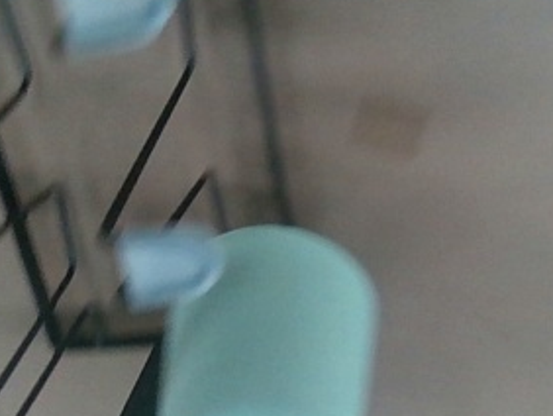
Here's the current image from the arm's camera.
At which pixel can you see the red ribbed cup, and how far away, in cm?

red ribbed cup not found

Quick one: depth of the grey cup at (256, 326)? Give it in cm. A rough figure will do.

not in this picture

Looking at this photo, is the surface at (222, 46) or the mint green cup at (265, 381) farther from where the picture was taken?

surface at (222, 46)

